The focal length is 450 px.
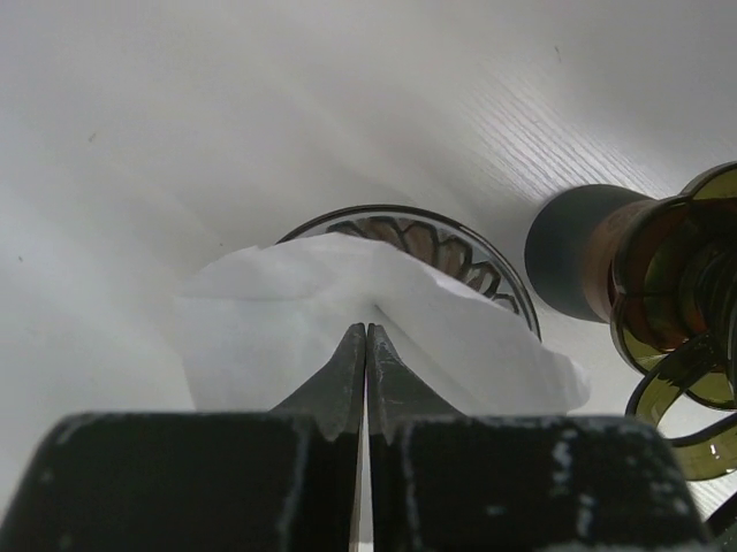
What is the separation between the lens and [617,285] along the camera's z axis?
0.18 metres

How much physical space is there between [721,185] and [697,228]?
0.02 meters

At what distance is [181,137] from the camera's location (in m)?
0.30

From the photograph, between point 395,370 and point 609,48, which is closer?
point 395,370

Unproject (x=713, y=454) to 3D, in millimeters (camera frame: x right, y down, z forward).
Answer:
(92, 47, 120)

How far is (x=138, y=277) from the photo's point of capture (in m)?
0.32

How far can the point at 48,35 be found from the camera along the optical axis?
11.74 inches

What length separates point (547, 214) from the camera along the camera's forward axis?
29.3cm

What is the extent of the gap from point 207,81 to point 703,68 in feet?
1.05

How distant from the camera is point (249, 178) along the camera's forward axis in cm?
30.8

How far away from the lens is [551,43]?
0.28m

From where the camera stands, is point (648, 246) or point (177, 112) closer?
point (648, 246)

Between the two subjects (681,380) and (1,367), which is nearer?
(681,380)

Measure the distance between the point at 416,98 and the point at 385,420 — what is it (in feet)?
0.87

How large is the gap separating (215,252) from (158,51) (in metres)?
0.14

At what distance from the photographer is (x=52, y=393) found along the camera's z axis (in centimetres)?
34.2

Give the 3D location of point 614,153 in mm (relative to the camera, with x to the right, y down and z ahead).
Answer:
(160, -83, 295)
